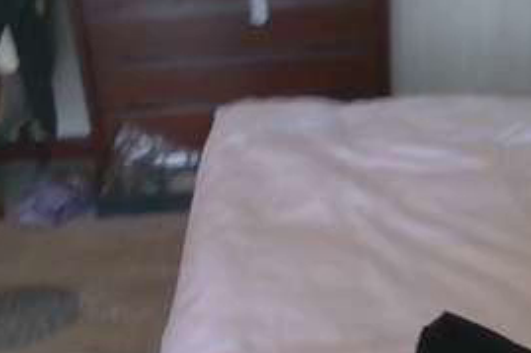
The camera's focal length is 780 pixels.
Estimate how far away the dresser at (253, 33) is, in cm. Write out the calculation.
Actual span ≈ 114.2 cm
Endpoints: (81, 62), (387, 12)
Apparent span = √((387 − 81)² + (62 − 12)²) = 310 px
Distance = focal length × actual span / apparent span = 780 × 114.2 / 310 = 287.3 cm
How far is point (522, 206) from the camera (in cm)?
102.0
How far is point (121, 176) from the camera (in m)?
2.881
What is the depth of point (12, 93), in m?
2.615
